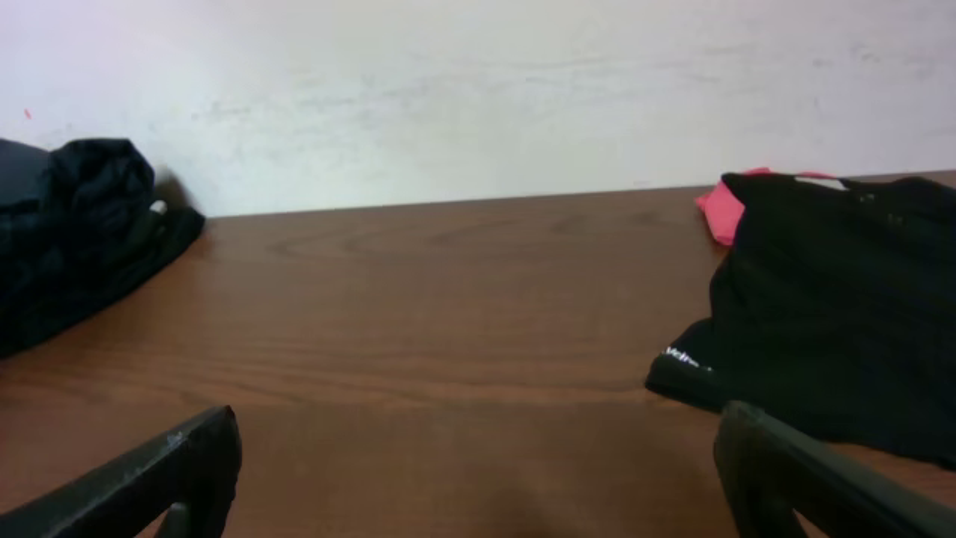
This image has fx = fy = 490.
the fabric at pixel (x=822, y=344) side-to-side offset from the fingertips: Right by 230 millimeters.
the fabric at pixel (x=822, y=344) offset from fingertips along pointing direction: 198 millimeters.
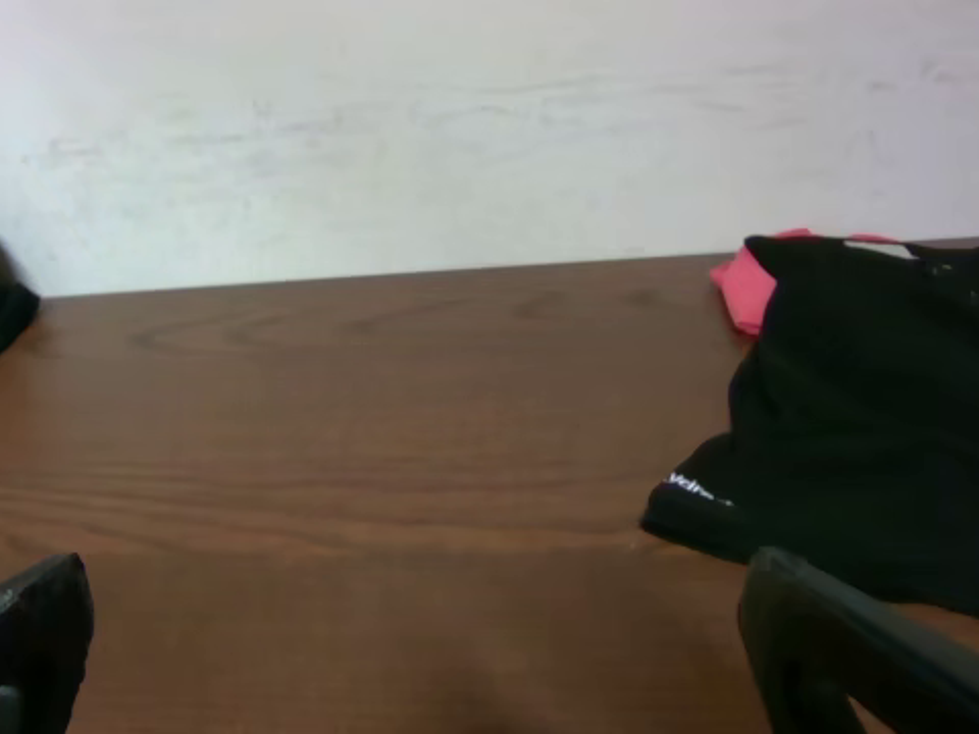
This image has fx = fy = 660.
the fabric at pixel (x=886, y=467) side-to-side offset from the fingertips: Right by 230 millimeters.
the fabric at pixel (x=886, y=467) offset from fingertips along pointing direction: 199 millimeters.
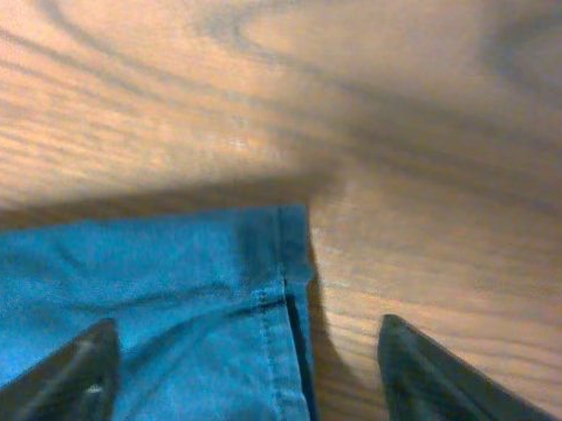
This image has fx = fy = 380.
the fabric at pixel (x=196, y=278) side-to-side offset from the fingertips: Left by 25 millimeters.
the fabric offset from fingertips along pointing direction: 84 millimeters.
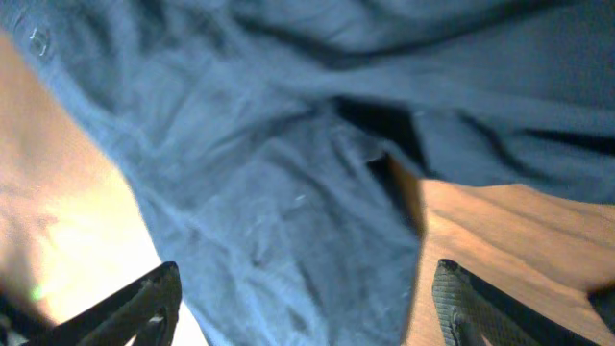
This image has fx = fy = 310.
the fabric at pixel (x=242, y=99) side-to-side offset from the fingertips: Left by 54 millimeters.
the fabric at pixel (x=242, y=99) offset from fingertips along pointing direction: 195 millimeters.
